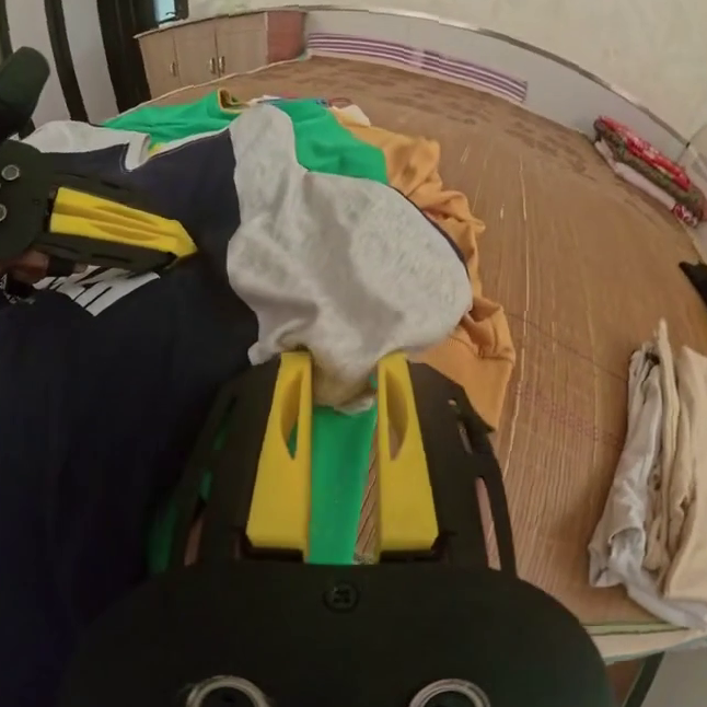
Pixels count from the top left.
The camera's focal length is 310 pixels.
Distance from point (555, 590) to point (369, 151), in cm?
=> 46.2 centimetres.
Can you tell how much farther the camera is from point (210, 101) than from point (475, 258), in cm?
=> 11.0 centimetres.
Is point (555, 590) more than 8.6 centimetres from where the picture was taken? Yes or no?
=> Yes.
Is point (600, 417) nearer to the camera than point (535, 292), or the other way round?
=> Point (600, 417).
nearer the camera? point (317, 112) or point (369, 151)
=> Point (369, 151).
